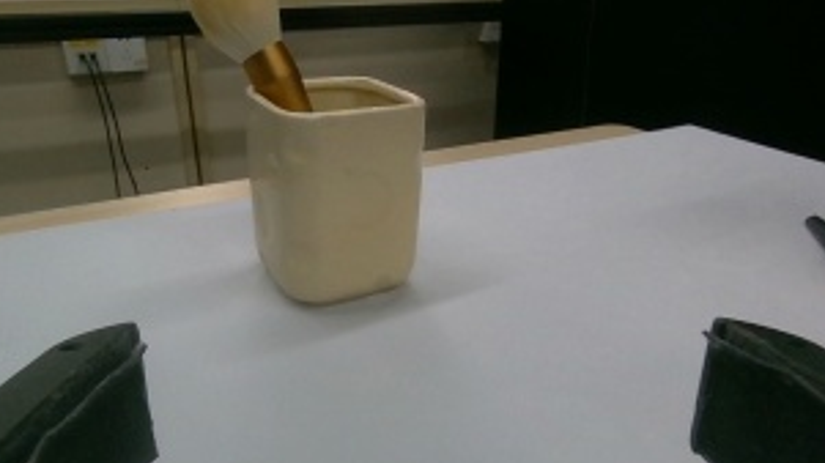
Q1. Measure the width of the cream square cup near (335, 157) from the image.
A1. The cream square cup near (335, 157): about 9.3 centimetres.

Q2. Report the longest visible dimension of the cream square cup near (335, 157).
A2. Maybe 13.4 centimetres.

